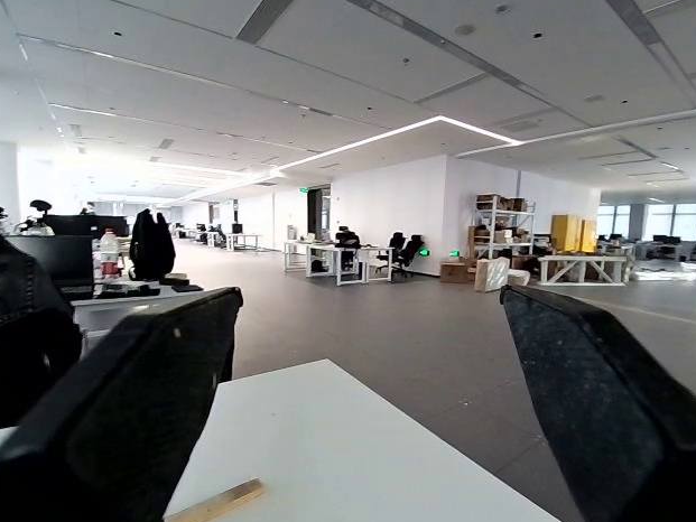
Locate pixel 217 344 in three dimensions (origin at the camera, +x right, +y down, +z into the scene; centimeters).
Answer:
(-3.3, 2.2, 8.8)

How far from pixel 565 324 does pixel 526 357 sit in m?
0.018

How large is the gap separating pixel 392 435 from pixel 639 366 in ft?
1.930

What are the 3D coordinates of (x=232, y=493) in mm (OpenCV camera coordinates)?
(-153, 307, 441)

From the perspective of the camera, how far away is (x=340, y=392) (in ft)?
2.340

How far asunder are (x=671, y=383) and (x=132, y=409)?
90mm

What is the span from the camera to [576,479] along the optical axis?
6.2 cm

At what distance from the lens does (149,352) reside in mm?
62

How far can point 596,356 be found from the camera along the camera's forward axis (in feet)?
0.194

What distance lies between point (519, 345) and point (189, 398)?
80 mm

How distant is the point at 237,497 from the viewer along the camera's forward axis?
43.4 cm

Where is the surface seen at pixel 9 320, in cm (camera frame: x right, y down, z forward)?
(-96.0, 17.1, 97.7)

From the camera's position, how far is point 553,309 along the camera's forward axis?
7.2cm

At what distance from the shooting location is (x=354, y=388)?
735 millimetres

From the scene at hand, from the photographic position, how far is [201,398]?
7.8 centimetres

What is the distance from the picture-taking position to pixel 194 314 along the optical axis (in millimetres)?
77

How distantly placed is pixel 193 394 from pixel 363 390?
700 mm

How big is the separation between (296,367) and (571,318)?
83.9 centimetres
